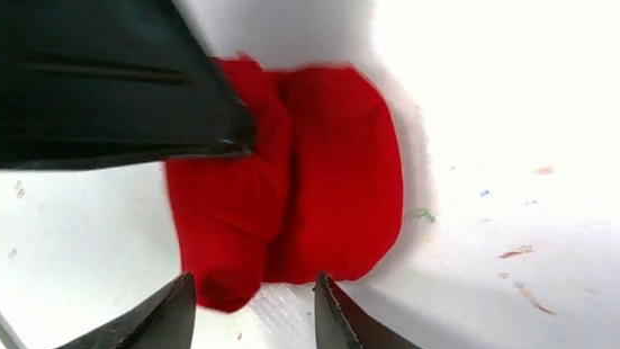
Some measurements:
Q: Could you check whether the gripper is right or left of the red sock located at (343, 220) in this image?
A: left
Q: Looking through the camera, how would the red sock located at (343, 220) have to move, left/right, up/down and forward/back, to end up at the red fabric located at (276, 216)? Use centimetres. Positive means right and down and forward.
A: [-2.4, -0.1, 0.4]
